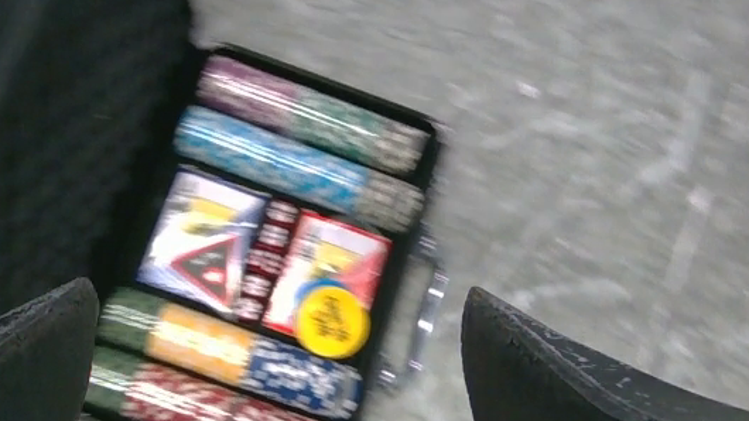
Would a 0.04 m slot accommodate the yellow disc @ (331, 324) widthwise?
no
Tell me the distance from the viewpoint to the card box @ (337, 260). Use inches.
17.8 in
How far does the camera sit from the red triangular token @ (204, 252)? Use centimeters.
44.3 cm
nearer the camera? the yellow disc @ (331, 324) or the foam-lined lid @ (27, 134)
the foam-lined lid
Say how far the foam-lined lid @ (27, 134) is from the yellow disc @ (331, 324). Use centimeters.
24.3 cm
